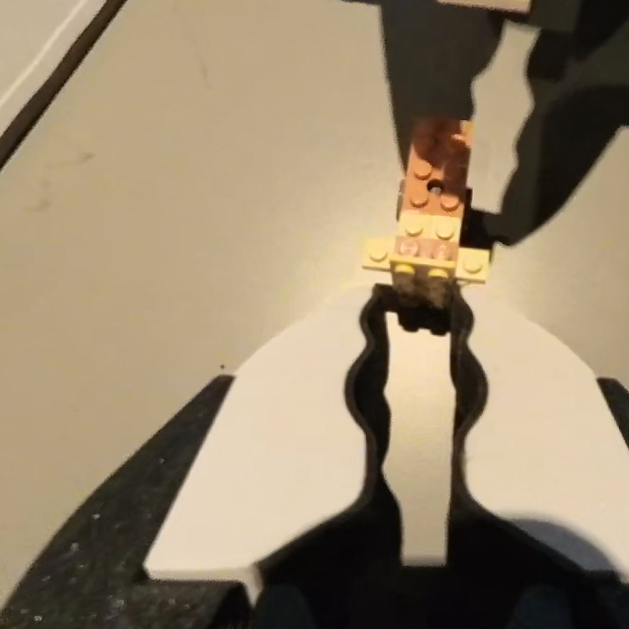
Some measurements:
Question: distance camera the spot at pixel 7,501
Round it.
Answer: 16 cm.

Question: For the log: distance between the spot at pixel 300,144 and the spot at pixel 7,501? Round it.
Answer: They're about 13 cm apart.

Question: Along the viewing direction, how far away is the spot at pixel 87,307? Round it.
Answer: Roughly 17 cm from the viewpoint.

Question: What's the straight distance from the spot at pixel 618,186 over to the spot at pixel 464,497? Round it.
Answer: It comes to 12 cm.

